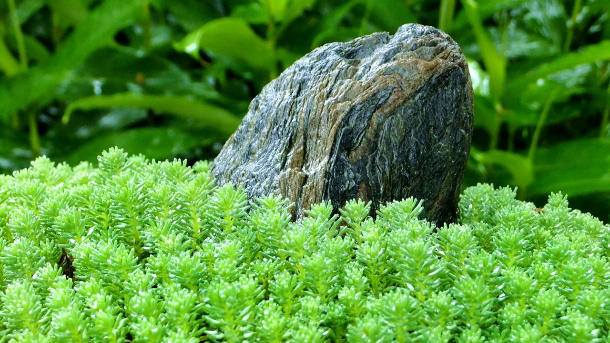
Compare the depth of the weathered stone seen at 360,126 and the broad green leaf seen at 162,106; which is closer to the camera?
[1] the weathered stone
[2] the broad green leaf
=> 1
